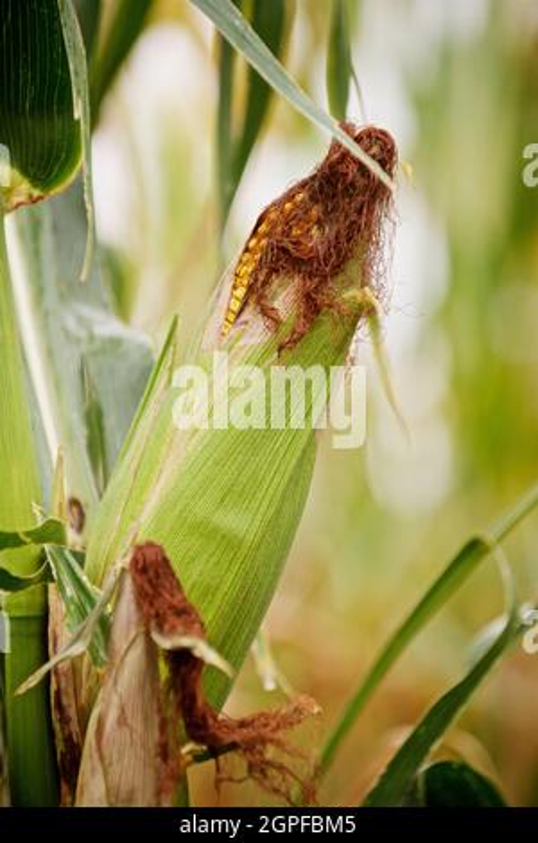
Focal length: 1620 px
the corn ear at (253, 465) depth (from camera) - 55.2 centimetres.
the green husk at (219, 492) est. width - 6.4 centimetres.
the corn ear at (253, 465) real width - 5.8 centimetres.
